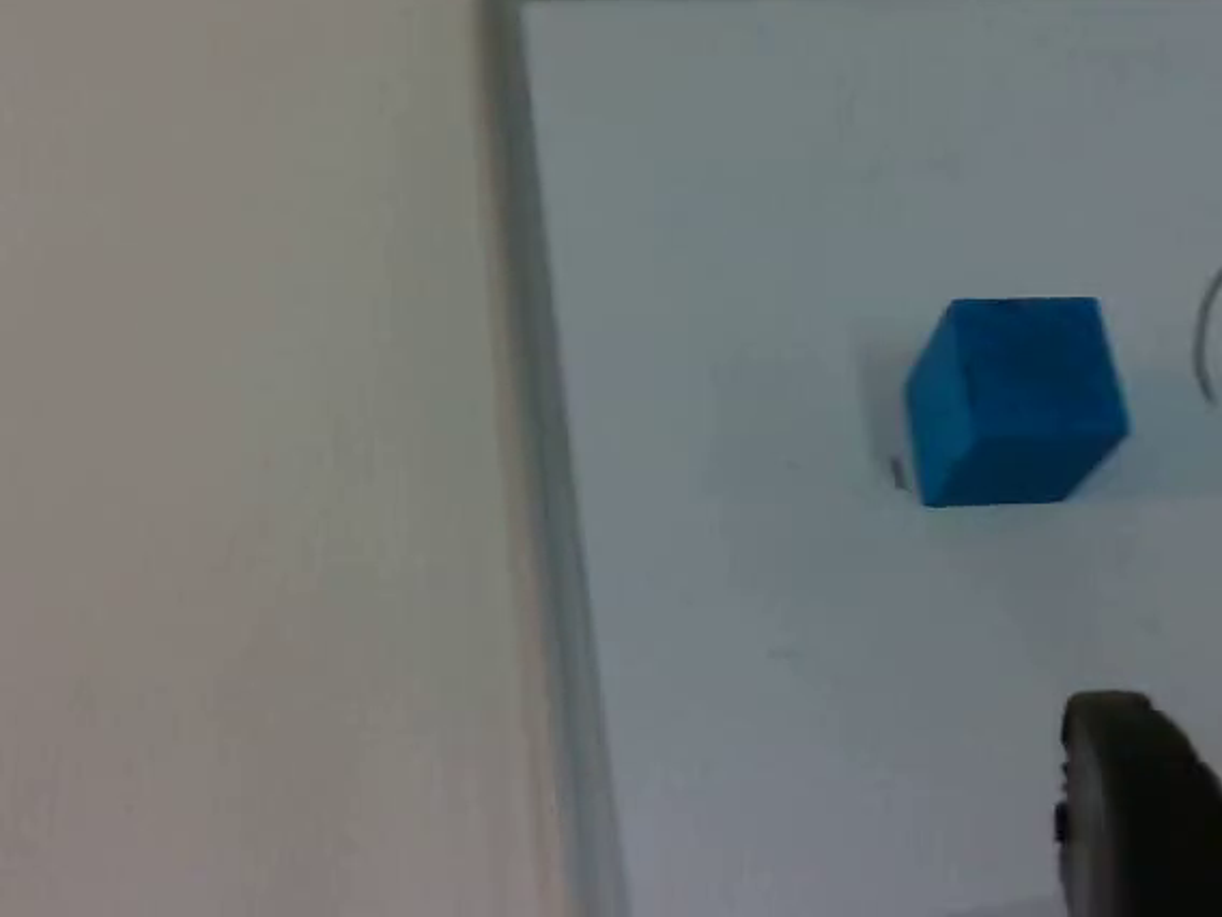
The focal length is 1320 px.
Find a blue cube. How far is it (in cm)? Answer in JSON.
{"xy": [1016, 403], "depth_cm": 39.8}
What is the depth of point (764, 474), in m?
0.427
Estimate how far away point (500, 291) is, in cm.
44.9
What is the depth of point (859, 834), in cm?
37.2
